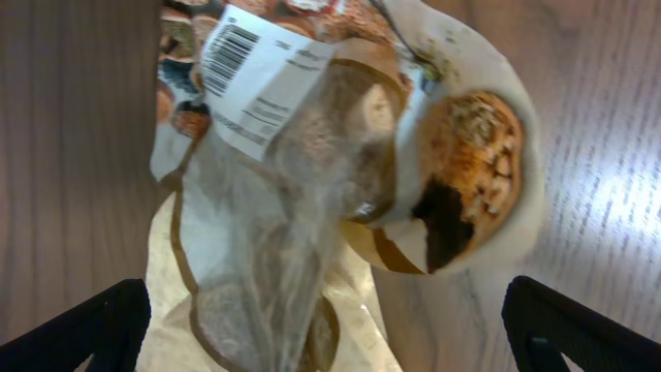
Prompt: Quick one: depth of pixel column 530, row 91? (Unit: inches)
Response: 4.7 inches

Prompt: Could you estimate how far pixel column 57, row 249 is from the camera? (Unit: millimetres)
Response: 172 millimetres

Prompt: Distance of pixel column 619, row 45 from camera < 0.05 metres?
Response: no

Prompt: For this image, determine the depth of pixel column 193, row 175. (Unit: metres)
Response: 0.141 metres

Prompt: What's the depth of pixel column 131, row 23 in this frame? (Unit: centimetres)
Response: 13.5 centimetres

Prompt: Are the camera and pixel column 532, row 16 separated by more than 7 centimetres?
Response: yes

